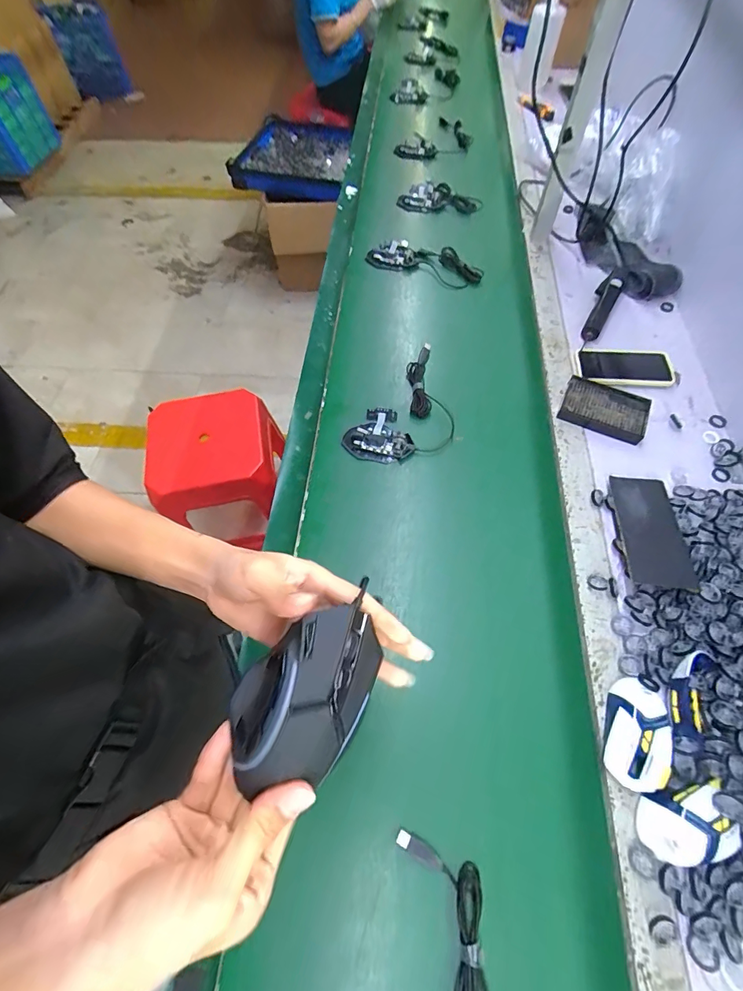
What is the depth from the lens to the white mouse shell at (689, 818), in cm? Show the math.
Opposite edges: (643, 846), (739, 825)
Physical span across the line of sight ≈ 10.4 cm
Span in the image = √((739 - 643)² + (846 - 825)²) = 98 px
Focal length ≈ 420 px
Distance = focal length × physical span / span in the image = 420 × 10.4 / 98 = 44.6 cm
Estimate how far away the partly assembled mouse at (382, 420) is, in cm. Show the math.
Opposite edges: (430, 351), (343, 448)
Physical span across the line of sight ≈ 22.9 cm
Span in the image = √((430 - 343)² + (448 - 351)²) = 130 px
Distance = focal length × physical span / span in the image = 420 × 22.9 / 130 = 74.0 cm
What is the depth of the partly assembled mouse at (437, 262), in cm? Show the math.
Opposite edges: (371, 248), (483, 278)
Physical span across the line of sight ≈ 25.4 cm
Span in the image = √((483 - 371)² + (278 - 248)²) = 116 px
Distance = focal length × physical span / span in the image = 420 × 25.4 / 116 = 92.0 cm
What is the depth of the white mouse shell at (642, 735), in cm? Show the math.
Opposite edges: (638, 677), (634, 792)
Physical span across the line of sight ≈ 13.3 cm
Span in the image = √((638 - 634)² + (792 - 677)²) = 115 px
Distance = focal length × physical span / span in the image = 420 × 13.3 / 115 = 48.6 cm
